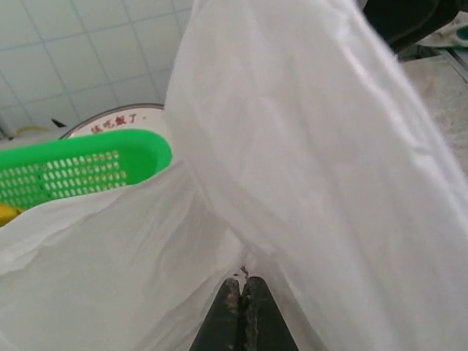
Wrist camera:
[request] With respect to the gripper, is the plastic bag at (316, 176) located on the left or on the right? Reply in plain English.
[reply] From the hand's current position, the plastic bag at (316, 176) is to the right.
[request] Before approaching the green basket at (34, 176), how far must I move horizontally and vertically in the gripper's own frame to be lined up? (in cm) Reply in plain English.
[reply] The sideways and vertical offset from the gripper's axis to the green basket at (34, 176) is 21.7 centimeters to the left and 14.8 centimeters down.
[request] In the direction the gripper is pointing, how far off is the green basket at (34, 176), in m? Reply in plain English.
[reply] The forward distance from the fingertips along the tool axis to the green basket at (34, 176) is 0.313 meters.
